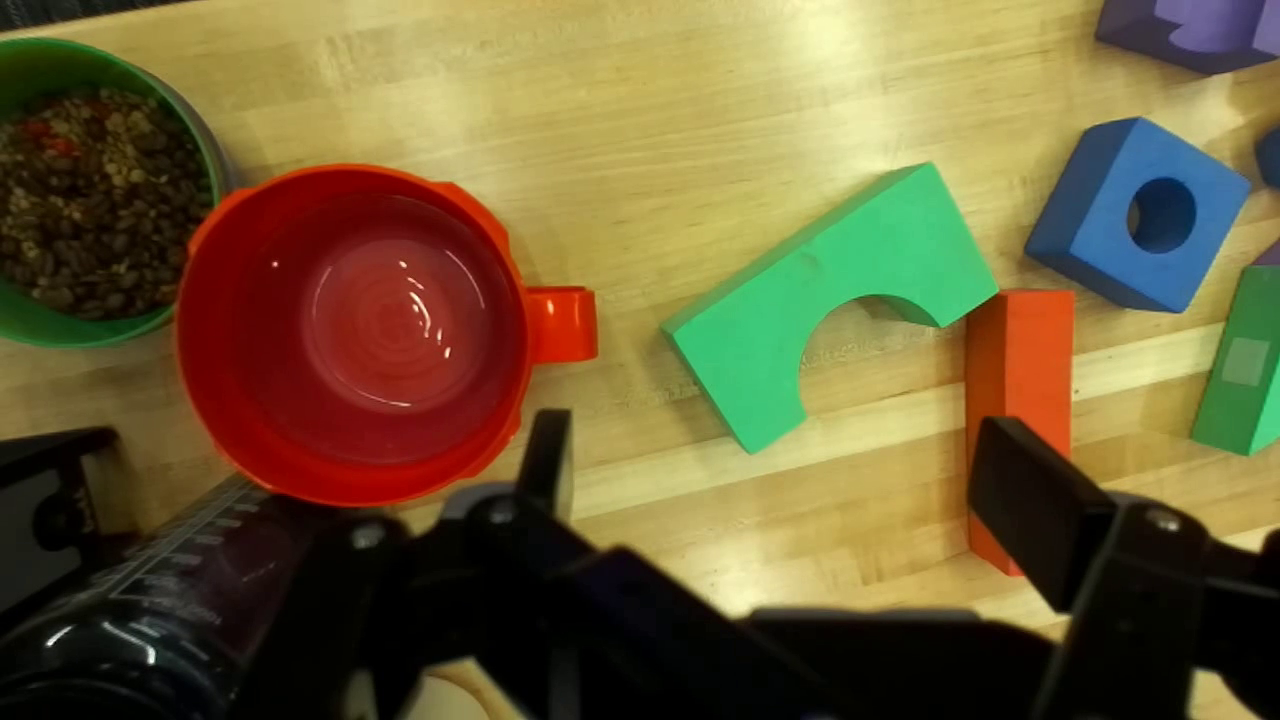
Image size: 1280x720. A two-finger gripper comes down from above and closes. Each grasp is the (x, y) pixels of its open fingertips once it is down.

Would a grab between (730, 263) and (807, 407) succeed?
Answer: Yes

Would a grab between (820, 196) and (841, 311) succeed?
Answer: Yes

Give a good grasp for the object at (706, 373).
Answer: [[769, 226], [827, 323]]

